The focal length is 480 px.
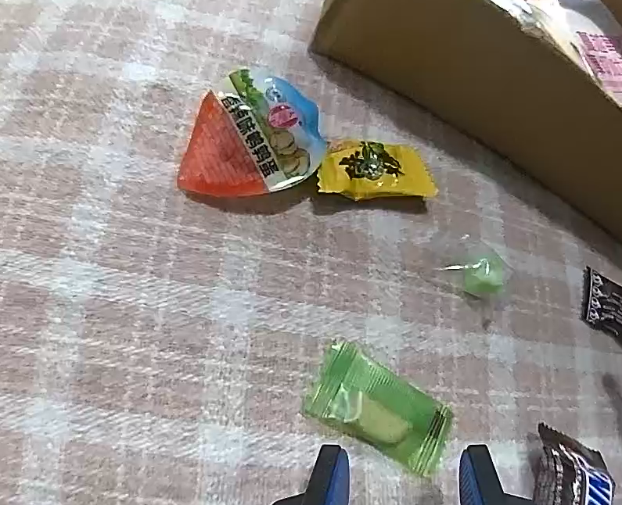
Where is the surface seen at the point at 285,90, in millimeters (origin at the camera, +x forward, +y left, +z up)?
(150, 10, 53)

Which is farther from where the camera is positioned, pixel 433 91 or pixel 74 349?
pixel 433 91

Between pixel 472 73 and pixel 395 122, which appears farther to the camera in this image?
pixel 395 122

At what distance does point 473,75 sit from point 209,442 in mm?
156

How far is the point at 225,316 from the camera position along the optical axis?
0.443 feet

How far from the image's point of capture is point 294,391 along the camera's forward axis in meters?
0.13

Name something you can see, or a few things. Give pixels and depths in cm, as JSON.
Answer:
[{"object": "green wafer packet", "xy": [379, 406], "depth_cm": 13.6}, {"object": "yellow packet", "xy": [375, 172], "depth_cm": 16.2}]

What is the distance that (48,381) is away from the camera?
0.365ft

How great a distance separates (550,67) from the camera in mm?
149

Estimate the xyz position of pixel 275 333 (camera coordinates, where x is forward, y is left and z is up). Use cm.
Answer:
(13.8, 1.0, -2.3)

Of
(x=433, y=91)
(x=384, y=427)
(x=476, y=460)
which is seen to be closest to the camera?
(x=476, y=460)

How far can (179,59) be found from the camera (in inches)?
6.55

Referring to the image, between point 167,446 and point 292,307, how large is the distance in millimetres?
55

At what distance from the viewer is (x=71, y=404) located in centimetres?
11.1

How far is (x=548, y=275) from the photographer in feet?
0.61

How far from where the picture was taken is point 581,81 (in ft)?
0.48

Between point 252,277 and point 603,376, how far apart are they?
0.504 ft

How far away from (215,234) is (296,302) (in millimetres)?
32
